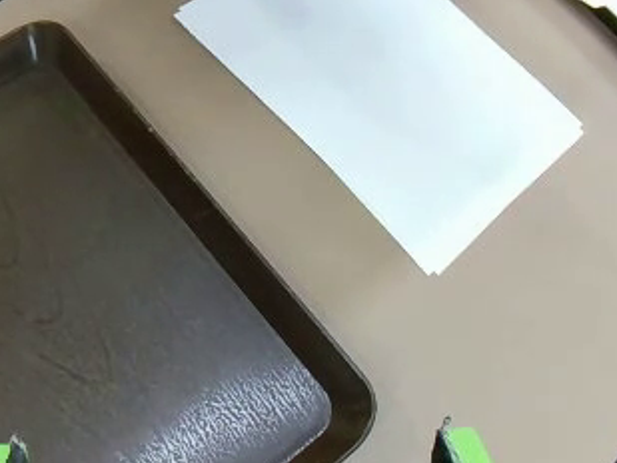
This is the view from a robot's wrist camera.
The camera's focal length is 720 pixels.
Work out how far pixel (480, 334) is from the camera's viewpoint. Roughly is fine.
about 20 in
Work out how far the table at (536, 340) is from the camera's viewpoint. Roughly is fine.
about 20 in
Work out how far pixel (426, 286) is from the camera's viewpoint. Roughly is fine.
about 20 in
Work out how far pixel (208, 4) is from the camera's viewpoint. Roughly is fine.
about 23 in
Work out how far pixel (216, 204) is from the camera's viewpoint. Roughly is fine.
about 19 in
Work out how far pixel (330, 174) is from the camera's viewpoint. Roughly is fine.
about 21 in
